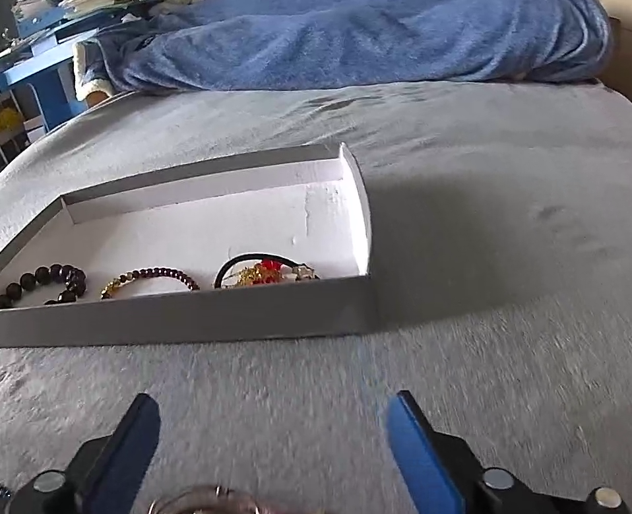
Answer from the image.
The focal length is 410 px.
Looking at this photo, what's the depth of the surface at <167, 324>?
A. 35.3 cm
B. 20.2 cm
B
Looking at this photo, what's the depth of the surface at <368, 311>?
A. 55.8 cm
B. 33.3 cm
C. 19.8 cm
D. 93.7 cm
C
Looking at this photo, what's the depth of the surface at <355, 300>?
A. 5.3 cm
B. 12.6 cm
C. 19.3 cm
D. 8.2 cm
C
